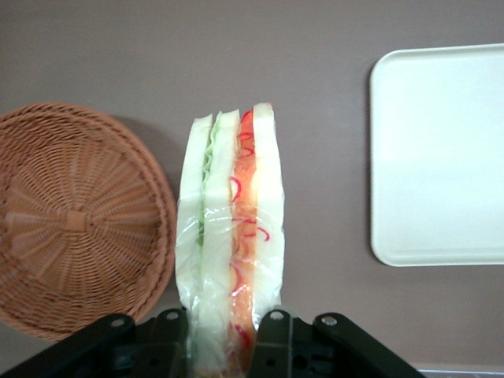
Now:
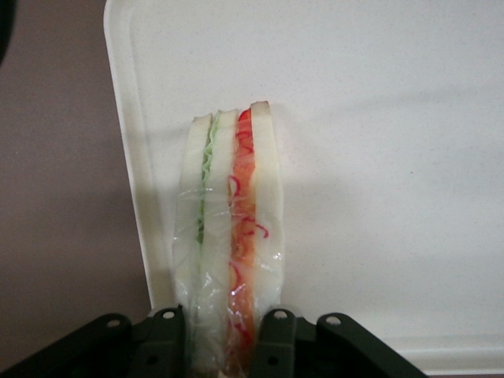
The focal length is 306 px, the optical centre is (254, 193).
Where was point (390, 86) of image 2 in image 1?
out of view
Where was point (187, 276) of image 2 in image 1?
moved
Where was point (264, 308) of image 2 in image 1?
moved
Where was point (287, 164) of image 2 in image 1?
[451, 151]
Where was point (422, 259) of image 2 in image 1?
out of view
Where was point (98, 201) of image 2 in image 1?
[343, 165]
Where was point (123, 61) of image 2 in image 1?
[374, 92]
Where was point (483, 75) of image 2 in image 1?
out of view
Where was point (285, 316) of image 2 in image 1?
on the gripper
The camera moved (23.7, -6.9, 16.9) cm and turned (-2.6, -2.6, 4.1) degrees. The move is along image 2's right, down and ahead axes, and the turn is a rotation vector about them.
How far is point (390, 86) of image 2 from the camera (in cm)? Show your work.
In image 1: out of view, so can't triangulate
Estimated depth ≈ 18.2 cm
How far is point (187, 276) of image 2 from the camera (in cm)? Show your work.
In image 1: it moved, so can't triangulate
Estimated depth ≈ 12.5 cm
